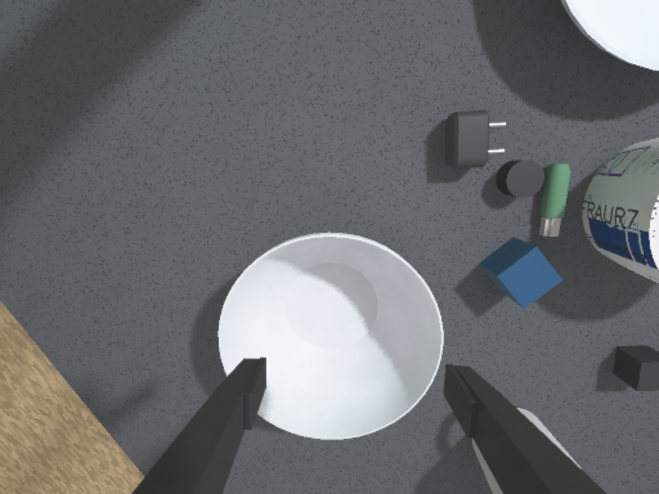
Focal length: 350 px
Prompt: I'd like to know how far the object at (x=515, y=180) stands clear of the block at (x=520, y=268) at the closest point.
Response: About 3.4 cm.

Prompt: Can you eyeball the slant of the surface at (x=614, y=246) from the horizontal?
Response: About 85°.

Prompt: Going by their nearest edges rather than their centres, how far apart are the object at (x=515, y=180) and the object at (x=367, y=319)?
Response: About 9.8 cm.

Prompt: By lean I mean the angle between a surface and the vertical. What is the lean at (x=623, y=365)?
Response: About 0°.

